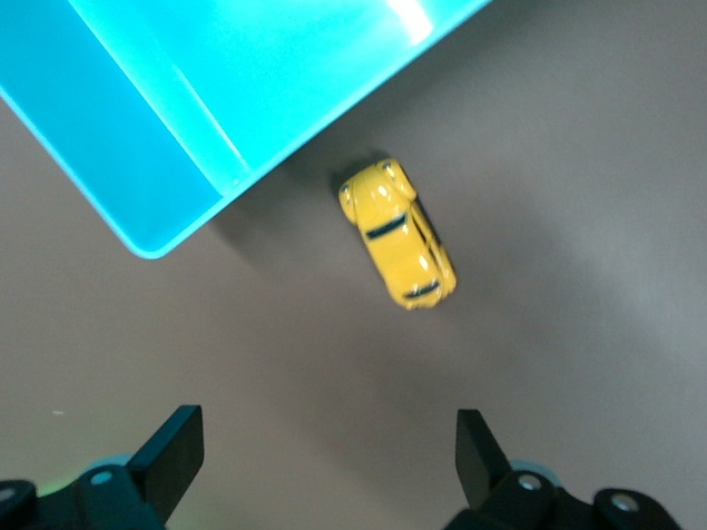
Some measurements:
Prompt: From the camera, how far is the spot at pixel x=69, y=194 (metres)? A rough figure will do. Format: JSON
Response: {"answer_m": 0.34}

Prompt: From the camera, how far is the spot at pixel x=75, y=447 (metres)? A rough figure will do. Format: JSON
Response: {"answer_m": 0.44}

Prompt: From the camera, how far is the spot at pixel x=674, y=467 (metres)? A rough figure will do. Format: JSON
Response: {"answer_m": 0.35}

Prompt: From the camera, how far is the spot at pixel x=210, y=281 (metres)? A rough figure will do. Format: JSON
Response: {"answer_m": 0.35}

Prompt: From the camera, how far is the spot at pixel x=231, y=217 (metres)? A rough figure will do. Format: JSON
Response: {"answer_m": 0.33}

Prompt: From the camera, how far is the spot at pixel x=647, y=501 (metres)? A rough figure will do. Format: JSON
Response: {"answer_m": 0.09}

